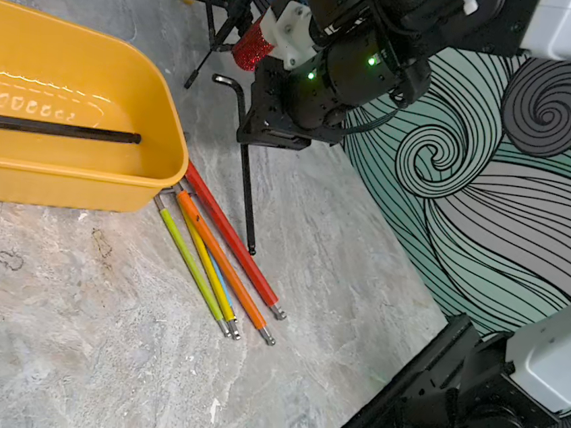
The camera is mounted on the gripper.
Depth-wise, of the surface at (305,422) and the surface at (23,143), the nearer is the surface at (23,143).
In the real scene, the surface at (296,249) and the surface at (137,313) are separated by 10.0 inches, point to point.
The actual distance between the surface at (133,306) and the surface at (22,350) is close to 4.2 inches.
